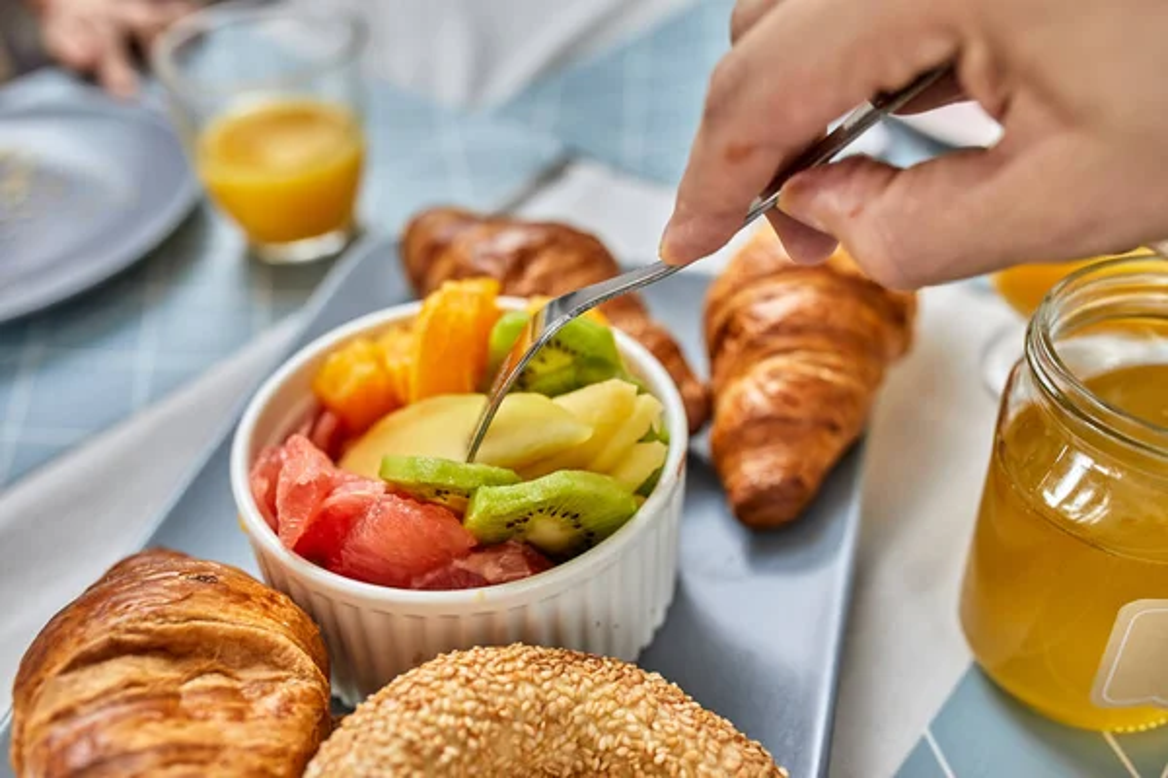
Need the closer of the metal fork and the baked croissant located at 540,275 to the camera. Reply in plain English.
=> The metal fork is closer to the camera.
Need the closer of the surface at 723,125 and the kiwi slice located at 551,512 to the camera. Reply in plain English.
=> The surface at 723,125 is closer to the camera.
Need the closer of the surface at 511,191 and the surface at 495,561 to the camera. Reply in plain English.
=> The surface at 495,561 is closer to the camera.
